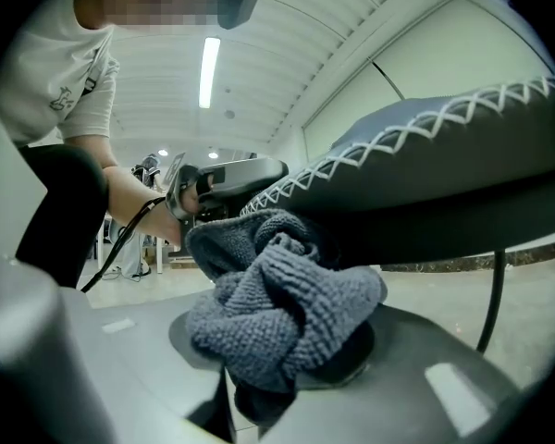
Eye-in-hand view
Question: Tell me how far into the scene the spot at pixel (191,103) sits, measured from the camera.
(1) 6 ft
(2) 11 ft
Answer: 1

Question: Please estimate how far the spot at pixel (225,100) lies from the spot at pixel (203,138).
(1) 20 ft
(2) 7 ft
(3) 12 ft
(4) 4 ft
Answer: 4

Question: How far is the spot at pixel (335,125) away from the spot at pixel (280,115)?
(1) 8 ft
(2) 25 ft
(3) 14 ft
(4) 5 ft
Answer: 4

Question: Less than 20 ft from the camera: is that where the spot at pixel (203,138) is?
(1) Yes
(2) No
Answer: 1

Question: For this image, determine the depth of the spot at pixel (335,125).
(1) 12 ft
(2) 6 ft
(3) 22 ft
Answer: 2

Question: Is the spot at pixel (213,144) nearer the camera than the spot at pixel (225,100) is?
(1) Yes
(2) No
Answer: 2

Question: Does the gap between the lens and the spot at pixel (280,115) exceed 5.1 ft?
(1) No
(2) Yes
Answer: 2

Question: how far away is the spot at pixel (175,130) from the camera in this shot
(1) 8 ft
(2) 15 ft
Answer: 1

